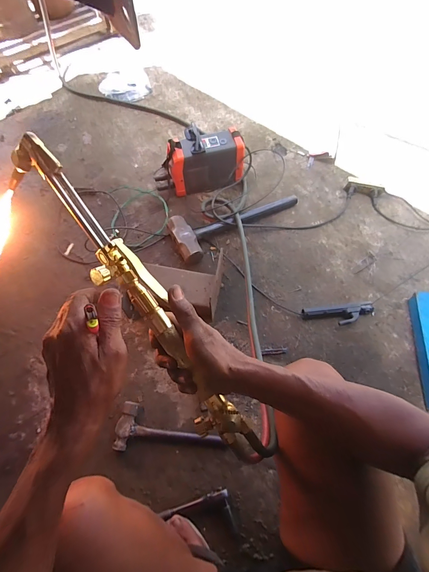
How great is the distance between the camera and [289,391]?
34.2 cm

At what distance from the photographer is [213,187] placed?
1.048 metres

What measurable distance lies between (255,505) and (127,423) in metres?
0.322

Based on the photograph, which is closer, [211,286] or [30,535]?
[30,535]

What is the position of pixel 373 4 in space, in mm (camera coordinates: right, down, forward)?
(878, -1552, 1647)

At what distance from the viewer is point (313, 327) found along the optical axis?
0.790 meters

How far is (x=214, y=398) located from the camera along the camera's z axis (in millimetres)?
375

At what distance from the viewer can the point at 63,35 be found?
1.394m

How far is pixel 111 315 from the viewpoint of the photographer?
0.305 meters

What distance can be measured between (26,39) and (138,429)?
178.1 cm

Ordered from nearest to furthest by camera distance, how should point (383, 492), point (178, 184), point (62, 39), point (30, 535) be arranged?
point (30, 535) → point (383, 492) → point (178, 184) → point (62, 39)

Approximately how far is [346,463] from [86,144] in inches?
51.64

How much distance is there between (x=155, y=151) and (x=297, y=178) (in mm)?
550

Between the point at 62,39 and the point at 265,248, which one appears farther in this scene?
the point at 62,39

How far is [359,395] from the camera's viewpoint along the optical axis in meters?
0.339

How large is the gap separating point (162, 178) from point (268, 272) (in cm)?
52.3

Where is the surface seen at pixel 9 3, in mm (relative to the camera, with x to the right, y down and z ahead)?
(-940, -1292, 1367)

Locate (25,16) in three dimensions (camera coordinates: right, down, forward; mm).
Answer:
(-906, -1291, 1431)

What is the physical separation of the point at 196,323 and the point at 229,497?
49.9 cm

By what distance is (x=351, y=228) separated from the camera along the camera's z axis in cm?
94.4

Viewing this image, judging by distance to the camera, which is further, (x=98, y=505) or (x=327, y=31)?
(x=327, y=31)

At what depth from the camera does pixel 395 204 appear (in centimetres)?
101.5

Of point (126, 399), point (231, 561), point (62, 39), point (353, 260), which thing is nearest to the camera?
point (231, 561)
